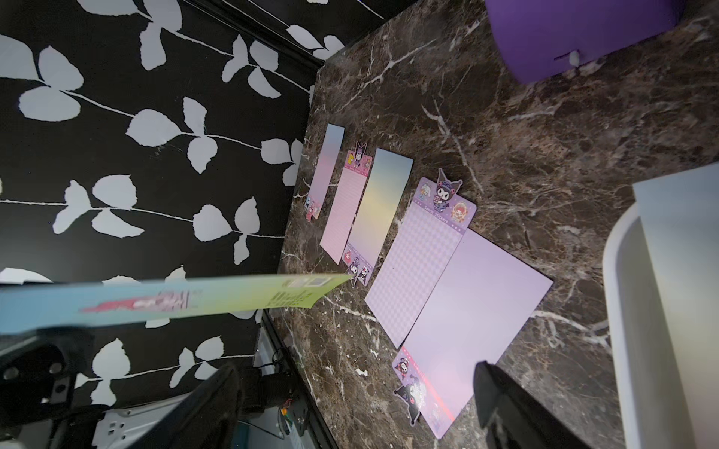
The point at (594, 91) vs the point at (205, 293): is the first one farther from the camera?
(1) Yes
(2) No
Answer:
1
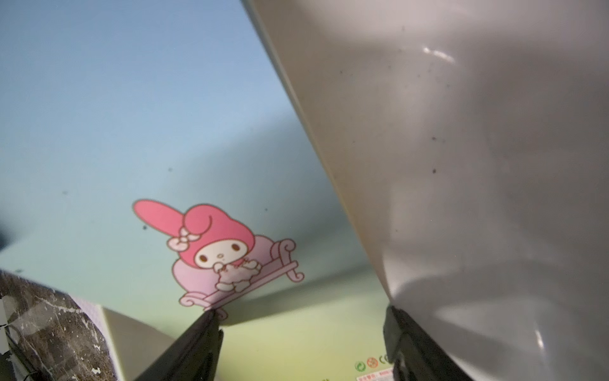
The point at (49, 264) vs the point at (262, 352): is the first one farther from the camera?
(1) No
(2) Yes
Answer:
1
